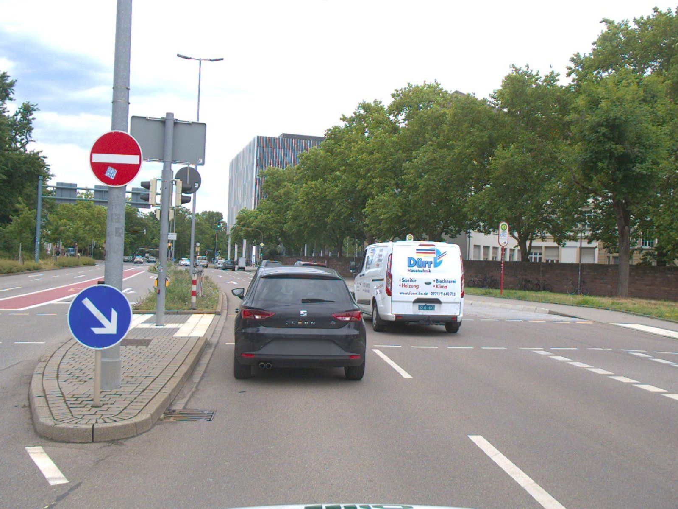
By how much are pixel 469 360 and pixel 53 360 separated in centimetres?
654

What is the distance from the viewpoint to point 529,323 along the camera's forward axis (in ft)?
61.5

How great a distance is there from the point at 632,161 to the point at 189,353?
2535cm

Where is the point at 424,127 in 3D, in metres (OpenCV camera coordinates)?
(7.78, -11.10, 62.73)

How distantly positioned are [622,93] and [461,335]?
19347 millimetres

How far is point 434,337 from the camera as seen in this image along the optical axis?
14.8m

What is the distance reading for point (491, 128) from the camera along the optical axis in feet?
182

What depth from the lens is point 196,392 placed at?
8.16m

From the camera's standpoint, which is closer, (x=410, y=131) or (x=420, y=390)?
(x=420, y=390)

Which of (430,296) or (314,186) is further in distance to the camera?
(314,186)

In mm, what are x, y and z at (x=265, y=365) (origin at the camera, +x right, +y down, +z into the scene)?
(-851, 1223, 7871)

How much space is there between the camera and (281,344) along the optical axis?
7.91m

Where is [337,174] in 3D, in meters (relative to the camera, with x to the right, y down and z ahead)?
(-0.10, -7.67, 69.06)

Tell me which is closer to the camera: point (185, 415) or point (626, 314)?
point (185, 415)

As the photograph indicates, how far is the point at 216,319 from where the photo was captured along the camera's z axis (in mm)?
17750

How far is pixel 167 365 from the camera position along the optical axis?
9417mm

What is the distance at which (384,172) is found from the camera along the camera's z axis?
2696 inches

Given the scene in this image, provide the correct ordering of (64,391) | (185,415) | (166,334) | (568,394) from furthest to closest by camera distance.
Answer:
(166,334), (568,394), (64,391), (185,415)

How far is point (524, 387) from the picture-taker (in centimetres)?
901

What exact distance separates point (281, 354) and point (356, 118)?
67.9 meters

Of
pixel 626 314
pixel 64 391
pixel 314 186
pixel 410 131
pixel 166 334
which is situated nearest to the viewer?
pixel 64 391

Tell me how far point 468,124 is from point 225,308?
37597 mm

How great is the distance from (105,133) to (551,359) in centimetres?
813
